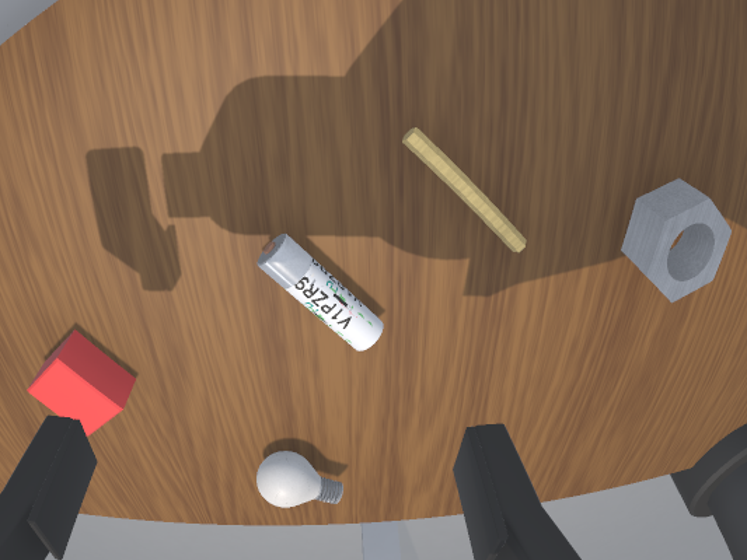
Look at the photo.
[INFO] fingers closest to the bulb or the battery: the battery
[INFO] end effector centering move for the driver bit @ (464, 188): right by 0.060 m, then up by 0.049 m
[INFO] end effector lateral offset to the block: left by 0.081 m
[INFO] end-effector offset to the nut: right by 0.164 m, then up by 0.034 m, then forward by 0.059 m
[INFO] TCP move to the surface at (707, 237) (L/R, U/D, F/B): right by 0.164 m, then up by 0.042 m, then forward by 0.052 m
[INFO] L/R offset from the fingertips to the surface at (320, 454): right by 0.016 m
